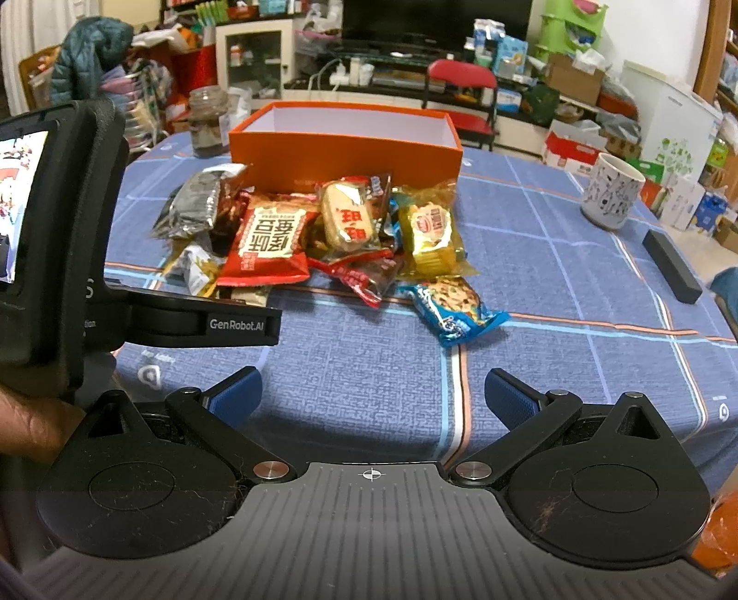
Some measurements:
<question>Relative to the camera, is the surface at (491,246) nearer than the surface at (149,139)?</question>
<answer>Yes.</answer>
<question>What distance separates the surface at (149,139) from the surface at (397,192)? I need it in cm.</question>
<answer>152.8</answer>
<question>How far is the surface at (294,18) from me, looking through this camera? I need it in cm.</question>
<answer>136.4</answer>
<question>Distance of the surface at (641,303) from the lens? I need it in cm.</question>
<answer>36.6</answer>
